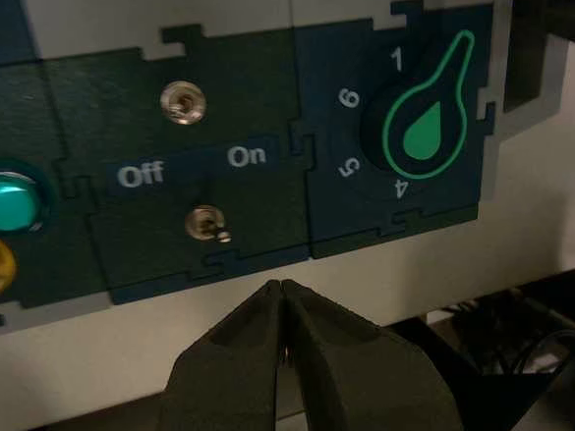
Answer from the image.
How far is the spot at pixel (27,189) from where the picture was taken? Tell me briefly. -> 160 mm, roughly.
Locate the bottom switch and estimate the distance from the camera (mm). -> (205,223), 195 mm
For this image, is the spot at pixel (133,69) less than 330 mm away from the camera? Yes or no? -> Yes.
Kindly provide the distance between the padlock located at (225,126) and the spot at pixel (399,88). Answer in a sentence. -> The camera can't see the padlock from here.
